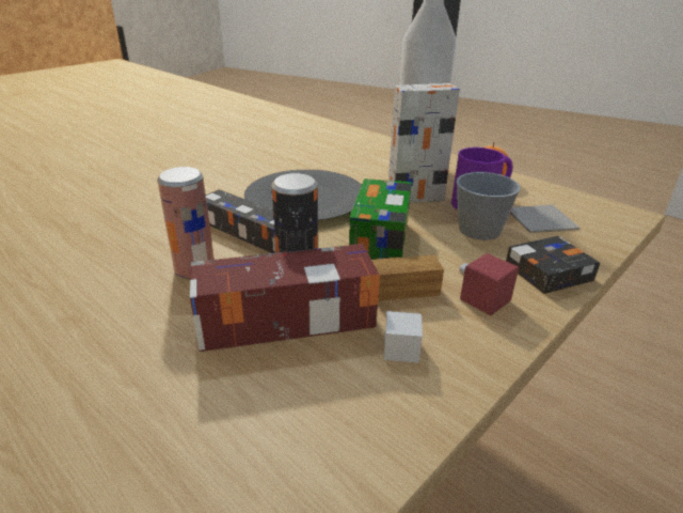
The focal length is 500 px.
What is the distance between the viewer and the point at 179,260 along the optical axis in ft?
2.027

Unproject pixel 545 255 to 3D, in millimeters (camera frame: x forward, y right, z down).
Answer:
(646, 259, -1)

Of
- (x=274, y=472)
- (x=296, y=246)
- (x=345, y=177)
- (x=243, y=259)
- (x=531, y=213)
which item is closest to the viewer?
(x=274, y=472)

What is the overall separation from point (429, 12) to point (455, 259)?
0.411 metres

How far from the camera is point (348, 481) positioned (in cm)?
40.0

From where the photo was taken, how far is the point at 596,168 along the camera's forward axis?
2.631 metres

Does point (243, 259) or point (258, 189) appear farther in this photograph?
point (258, 189)

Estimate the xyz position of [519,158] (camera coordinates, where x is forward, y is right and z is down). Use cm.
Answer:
(273.6, 95.4, -52.8)

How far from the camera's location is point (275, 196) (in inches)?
22.19

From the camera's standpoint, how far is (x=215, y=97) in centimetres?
140.9

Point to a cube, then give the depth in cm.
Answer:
[402, 337], 50.1 cm

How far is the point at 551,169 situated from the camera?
102.74 inches

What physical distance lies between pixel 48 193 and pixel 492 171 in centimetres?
73.8

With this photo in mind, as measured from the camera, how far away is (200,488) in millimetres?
390

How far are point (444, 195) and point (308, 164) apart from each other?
0.939 feet

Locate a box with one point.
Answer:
(283, 296)

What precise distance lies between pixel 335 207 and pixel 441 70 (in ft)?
0.953

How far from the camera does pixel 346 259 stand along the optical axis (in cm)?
54.9

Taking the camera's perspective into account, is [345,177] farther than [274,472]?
Yes

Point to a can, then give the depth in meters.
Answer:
[295, 213], 0.565 meters
